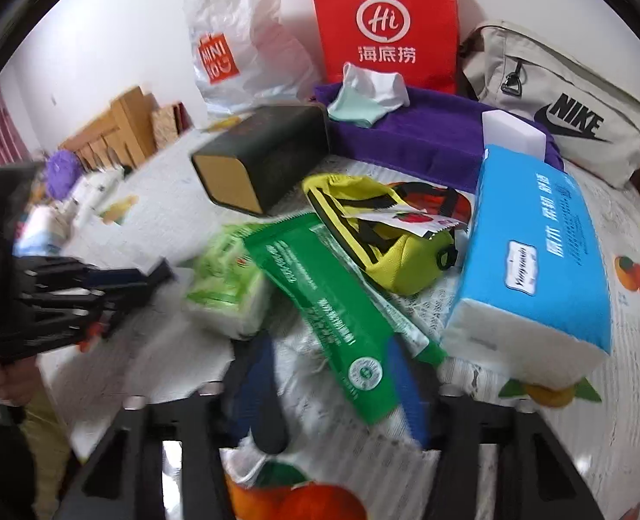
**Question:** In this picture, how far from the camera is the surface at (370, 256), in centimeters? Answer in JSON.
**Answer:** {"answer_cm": 14.6}

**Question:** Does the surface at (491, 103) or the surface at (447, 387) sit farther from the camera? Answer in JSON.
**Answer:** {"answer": "surface at (491, 103)"}

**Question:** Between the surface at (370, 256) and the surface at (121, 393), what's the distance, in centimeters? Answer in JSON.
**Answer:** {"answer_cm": 19.6}

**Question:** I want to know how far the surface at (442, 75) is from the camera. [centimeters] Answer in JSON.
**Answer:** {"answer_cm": 31.8}

